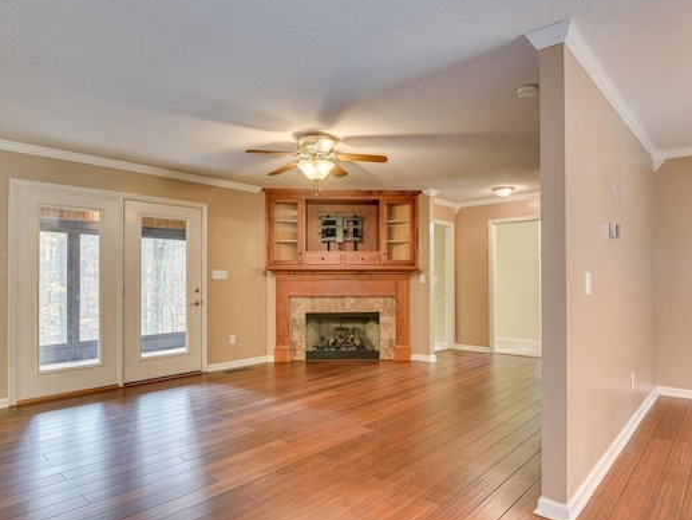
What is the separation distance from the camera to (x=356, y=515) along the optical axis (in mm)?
2171

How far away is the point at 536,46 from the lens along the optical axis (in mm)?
2192

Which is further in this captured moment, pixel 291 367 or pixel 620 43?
pixel 291 367

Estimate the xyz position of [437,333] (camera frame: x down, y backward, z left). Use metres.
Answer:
(1.22, -7.22, -1.53)

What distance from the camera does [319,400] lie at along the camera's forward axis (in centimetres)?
417

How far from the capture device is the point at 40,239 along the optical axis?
14.0 ft

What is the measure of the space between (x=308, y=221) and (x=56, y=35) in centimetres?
429

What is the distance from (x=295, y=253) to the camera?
20.9 feet

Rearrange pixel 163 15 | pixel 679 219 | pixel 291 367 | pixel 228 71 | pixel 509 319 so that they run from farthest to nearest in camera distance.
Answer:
pixel 509 319 → pixel 291 367 → pixel 679 219 → pixel 228 71 → pixel 163 15

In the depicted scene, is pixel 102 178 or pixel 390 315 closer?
pixel 102 178

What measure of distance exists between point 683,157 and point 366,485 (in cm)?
419

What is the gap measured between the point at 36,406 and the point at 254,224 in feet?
10.1

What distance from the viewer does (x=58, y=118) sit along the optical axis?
344cm

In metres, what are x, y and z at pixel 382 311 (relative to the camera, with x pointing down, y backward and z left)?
(0.74, -6.22, -0.52)

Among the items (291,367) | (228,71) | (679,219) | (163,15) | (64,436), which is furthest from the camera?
(291,367)

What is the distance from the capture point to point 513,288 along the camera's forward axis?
786cm

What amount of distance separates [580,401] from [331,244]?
4417mm

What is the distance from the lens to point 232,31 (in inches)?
87.1

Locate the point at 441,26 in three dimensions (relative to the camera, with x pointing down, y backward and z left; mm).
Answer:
(-1129, -2116, -462)

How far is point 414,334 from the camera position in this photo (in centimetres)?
620

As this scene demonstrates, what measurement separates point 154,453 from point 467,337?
16.9 ft

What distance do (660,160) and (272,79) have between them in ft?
12.6

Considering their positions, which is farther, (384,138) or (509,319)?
(509,319)
